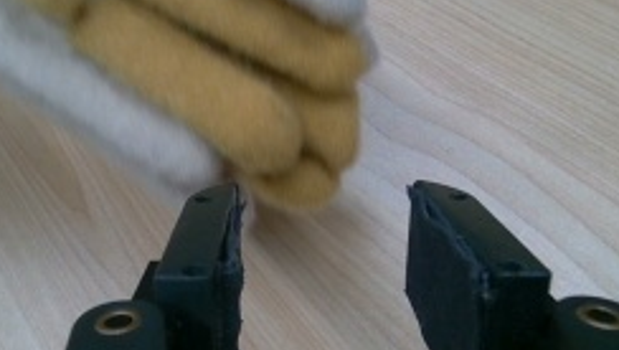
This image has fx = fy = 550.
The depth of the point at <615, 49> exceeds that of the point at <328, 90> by 73 mm.
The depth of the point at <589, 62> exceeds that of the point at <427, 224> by 127 mm.
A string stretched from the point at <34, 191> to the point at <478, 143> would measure 176 mm.
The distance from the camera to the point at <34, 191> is 219 mm.
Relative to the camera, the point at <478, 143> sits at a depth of 207 mm.
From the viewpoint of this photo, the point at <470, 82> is 222 mm away.
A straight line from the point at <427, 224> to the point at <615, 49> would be 172 mm long.
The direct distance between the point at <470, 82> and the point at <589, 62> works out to 46 mm.
